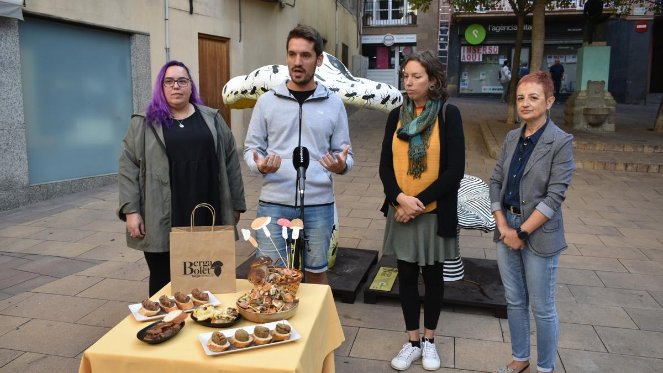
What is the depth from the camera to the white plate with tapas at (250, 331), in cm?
210.0
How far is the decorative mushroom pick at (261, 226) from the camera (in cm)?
265.0
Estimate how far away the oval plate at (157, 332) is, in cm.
209.4
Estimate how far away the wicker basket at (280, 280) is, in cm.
250.6
